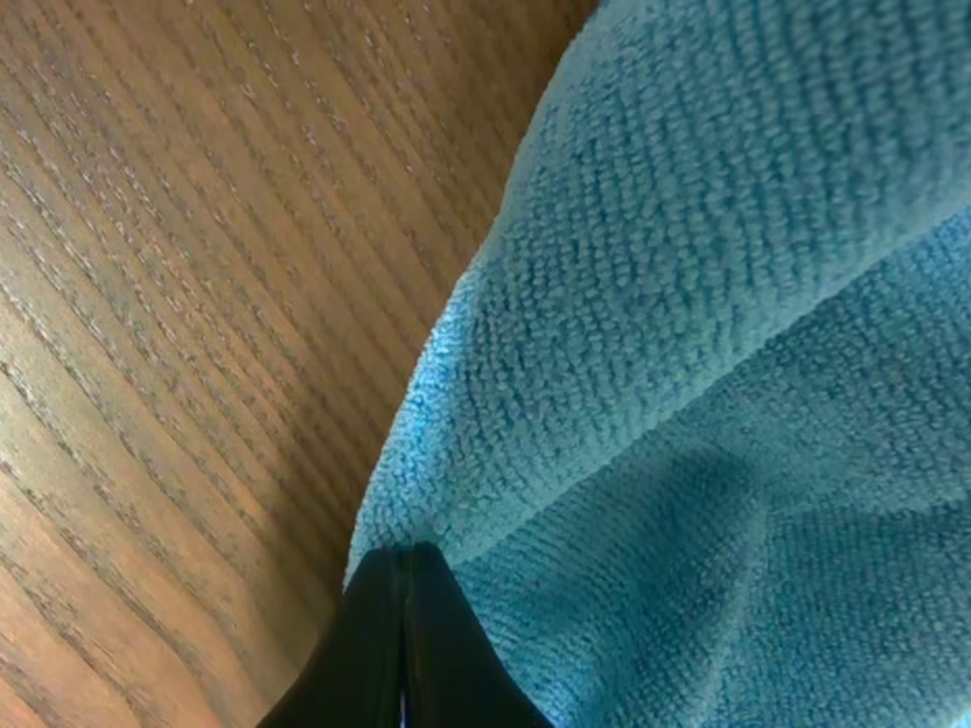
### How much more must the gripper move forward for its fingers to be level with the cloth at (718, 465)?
24 mm

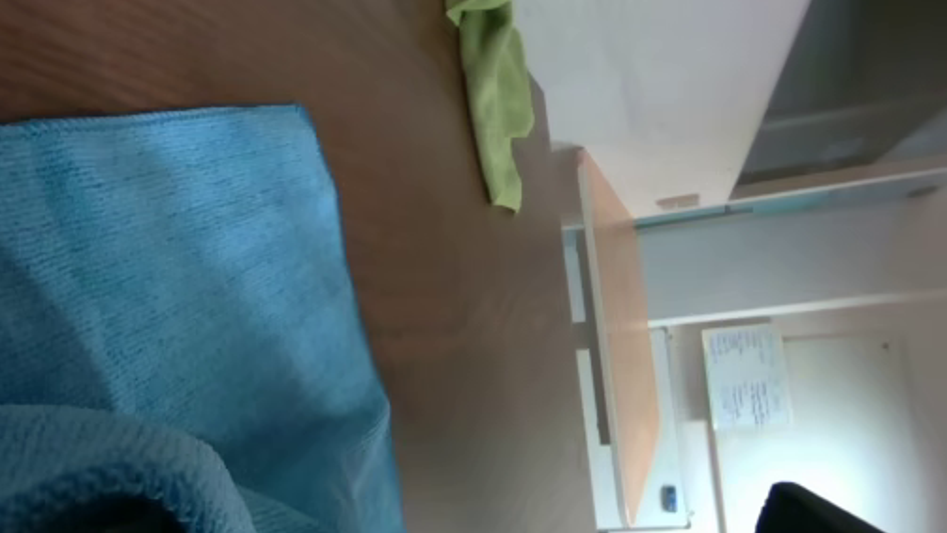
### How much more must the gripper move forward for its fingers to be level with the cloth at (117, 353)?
86 mm

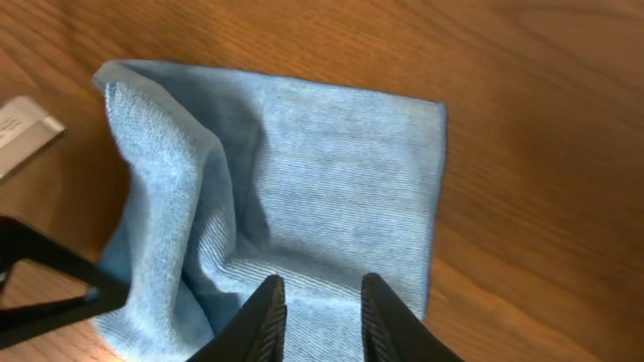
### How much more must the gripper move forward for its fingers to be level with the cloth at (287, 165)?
167 mm

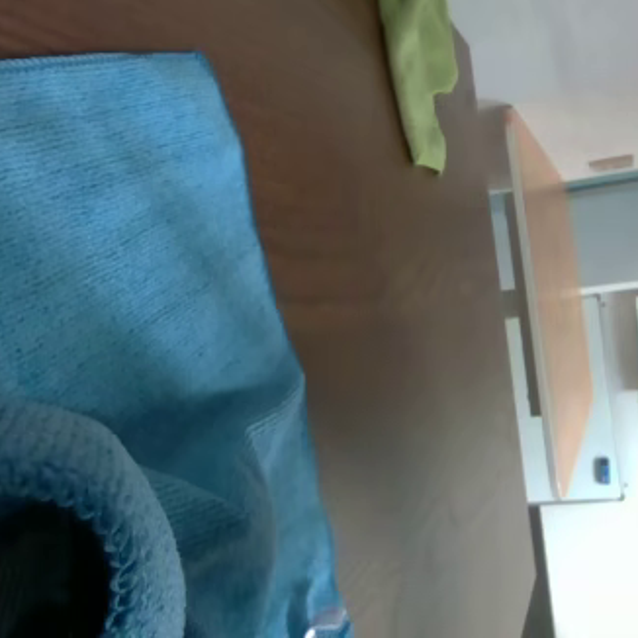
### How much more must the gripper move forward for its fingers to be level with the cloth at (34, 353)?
86 mm

